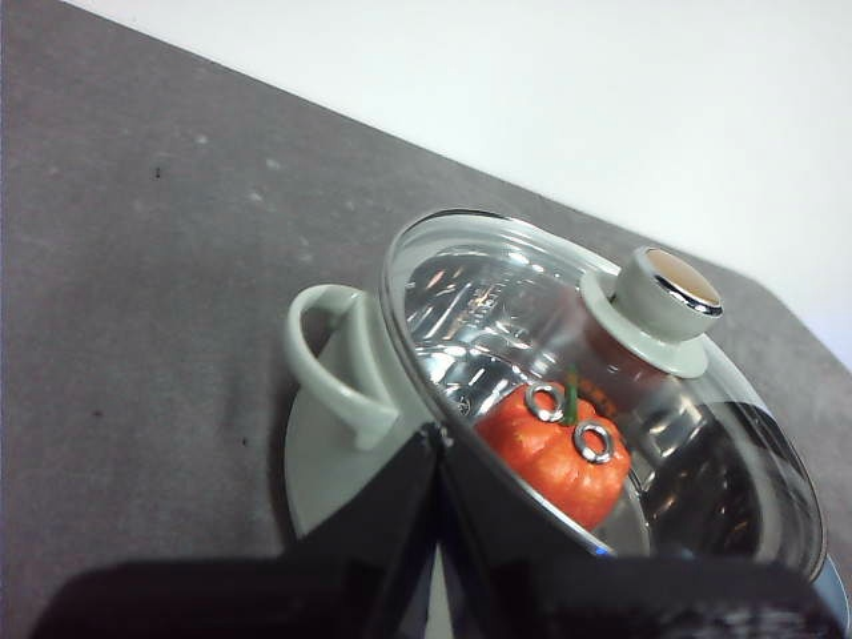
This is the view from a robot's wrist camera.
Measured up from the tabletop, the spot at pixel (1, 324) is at 0.0in.
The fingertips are 7.2in off the tabletop.
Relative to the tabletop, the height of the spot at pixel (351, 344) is 4.6in.
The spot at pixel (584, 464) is 4.0in above the tabletop.
